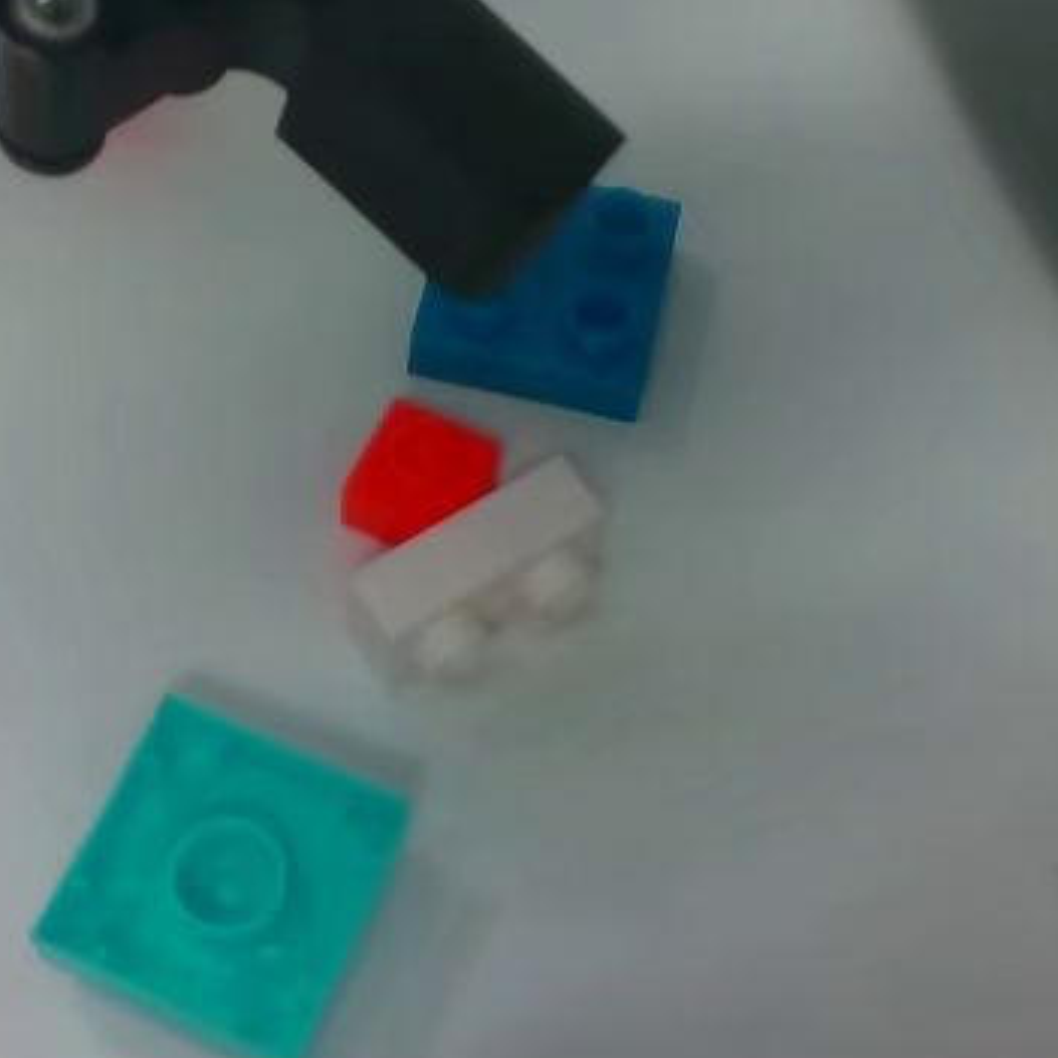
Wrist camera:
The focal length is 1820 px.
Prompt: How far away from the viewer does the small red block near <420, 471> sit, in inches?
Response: approximately 8.9 inches

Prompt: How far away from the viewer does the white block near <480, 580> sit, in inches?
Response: approximately 8.5 inches

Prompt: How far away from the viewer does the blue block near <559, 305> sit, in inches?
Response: approximately 9.5 inches

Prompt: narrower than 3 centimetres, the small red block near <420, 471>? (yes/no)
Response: yes

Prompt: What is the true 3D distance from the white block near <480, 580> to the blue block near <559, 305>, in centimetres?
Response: approximately 4.4 centimetres

